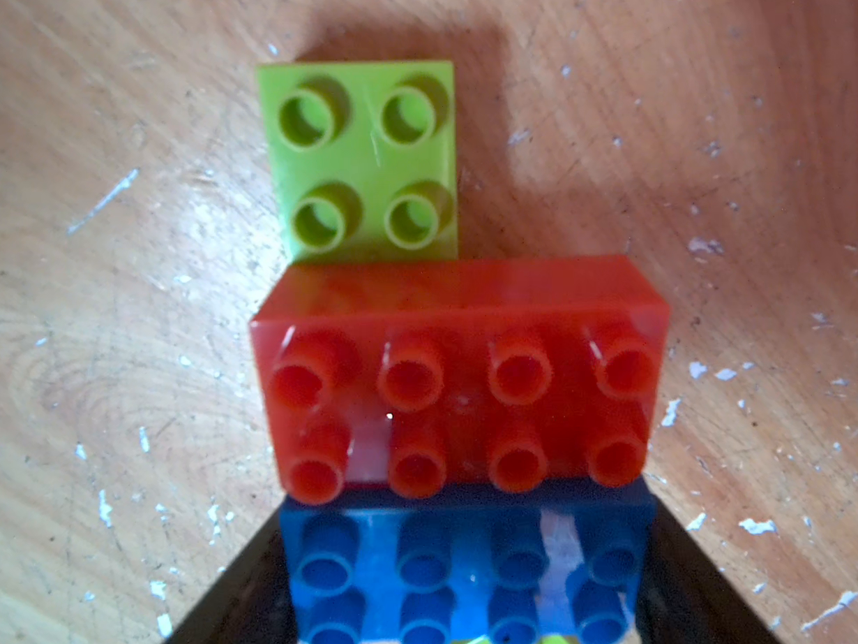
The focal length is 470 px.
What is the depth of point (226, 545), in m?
0.135
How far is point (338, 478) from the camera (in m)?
0.071
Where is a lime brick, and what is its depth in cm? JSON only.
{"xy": [361, 123], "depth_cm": 7.9}
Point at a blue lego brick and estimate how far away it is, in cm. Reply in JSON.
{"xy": [552, 563], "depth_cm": 7.9}
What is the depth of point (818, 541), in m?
0.149
